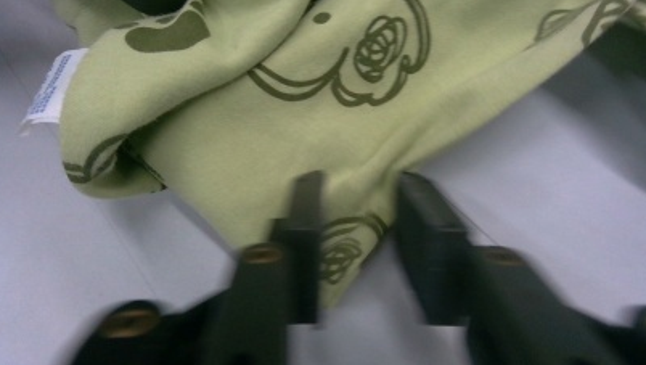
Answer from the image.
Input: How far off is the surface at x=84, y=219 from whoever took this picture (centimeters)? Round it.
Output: 13
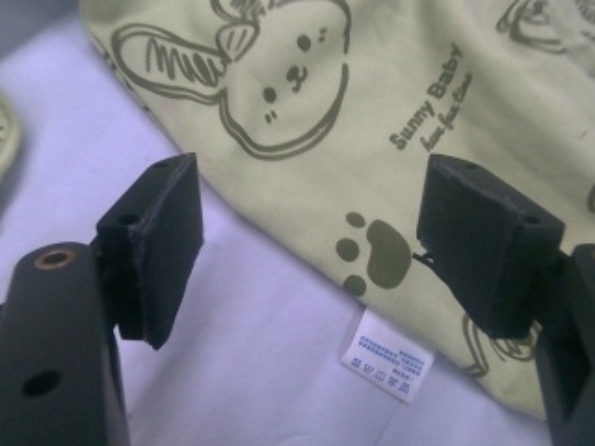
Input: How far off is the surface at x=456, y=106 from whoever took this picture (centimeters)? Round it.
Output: 17
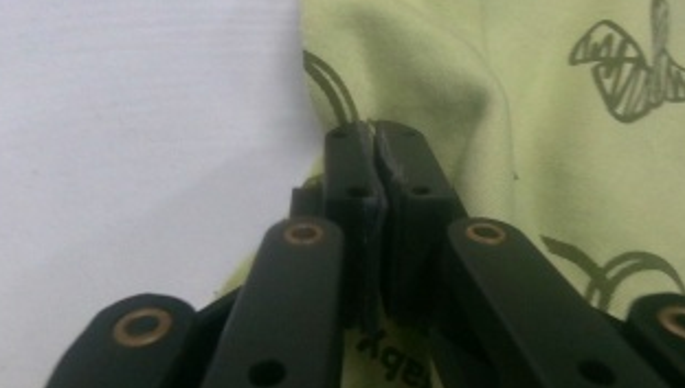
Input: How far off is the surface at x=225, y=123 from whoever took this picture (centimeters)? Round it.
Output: 11
